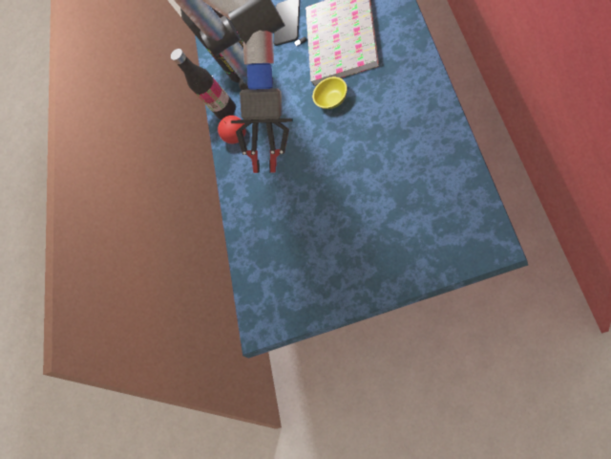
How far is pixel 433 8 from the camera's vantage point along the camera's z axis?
2.36m

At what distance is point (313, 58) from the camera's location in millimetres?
1464

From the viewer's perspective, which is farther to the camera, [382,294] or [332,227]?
[332,227]

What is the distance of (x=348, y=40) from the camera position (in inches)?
56.77

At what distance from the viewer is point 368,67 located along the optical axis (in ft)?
4.62

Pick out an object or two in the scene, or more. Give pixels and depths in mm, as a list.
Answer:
- phone (290, 20): 1567 mm
- bowl (329, 93): 1423 mm

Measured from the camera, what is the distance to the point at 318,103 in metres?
1.40

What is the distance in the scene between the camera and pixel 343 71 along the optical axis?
1412 mm

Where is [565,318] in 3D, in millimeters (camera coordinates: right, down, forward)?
(764, 262, 1721)

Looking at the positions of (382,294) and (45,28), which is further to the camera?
(45,28)

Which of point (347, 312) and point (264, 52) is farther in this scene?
point (347, 312)

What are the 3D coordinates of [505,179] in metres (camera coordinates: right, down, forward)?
(0.669, -0.168, 1.961)

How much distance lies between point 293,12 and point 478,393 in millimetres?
1207

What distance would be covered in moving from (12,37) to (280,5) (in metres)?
2.59

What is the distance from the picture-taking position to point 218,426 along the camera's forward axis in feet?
6.61

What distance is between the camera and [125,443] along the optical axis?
2.13 meters

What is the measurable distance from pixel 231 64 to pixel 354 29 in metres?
0.32

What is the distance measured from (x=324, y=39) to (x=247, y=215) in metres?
0.49
